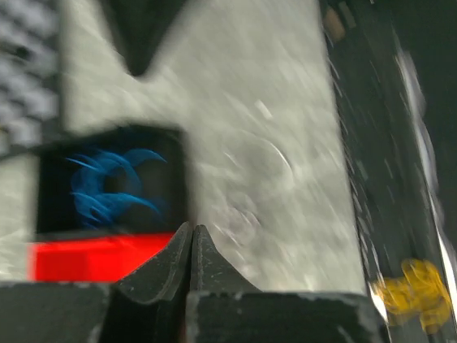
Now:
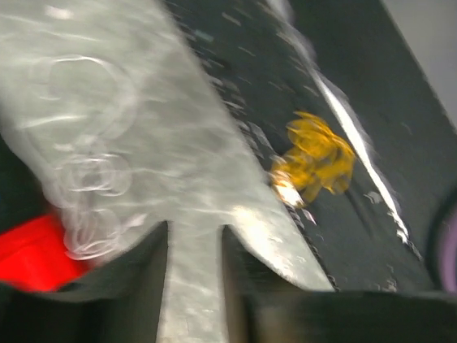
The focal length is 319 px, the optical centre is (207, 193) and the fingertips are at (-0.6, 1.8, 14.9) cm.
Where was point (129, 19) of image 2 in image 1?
[311, 132]
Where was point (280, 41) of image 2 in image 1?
[420, 197]
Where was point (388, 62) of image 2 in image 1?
out of view
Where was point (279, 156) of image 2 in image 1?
[382, 276]
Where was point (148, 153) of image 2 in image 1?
[281, 227]
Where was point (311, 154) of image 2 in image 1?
[415, 290]
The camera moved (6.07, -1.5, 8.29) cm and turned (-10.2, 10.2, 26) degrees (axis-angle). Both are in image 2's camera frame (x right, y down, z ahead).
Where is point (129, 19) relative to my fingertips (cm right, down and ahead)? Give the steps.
In image 1: (311, 132)
Lens distortion: small
With the camera's turn undone = (311, 132) rotated by (10.2, -10.2, -26) degrees = (207, 47)
Disparity in x = 207 − 129 = 78 px
Pixels from centre = 207 − 207 = 0 px
Depth = (focal length × move right − pixels from centre × move ahead) / disparity = (319 × 6.07 − 0 × 8.29) / 78 = (1936.33 − 0) / 78 = 1936.33 / 78 = 24.8 cm
Right of the camera ≈ -6.2 cm
Down from the camera ≈ -13.7 cm
Offset = (right, down, depth) − fingertips = (-6.2, -13.7, 24.8) − (-0.6, 1.8, 14.9) = (-5.6, -15.5, 9.9) cm
Between the fingers? no
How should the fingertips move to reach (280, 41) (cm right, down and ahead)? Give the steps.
In image 1: (420, 197)
Lens distortion: small
With the camera's turn undone = (420, 197) rotated by (10.2, -10.2, -26) degrees = (323, 67)
Disparity in x = 323 − 280 = 43 px
Pixels from centre = 323 − 207 = 116 px
Depth = (focal length × move right − pixels from centre × move ahead) / disparity = (319 × 6.07 − 116 × 8.29) / 43 = (1936.33 − 961.64) / 43 = 974.69 / 43 = 22.7 cm
Right of the camera ≈ 5.2 cm
Down from the camera ≈ -11.0 cm
Offset = (right, down, depth) − fingertips = (5.2, -11.0, 22.7) − (-0.6, 1.8, 14.9) = (5.8, -12.8, 7.8) cm
Between the fingers? no
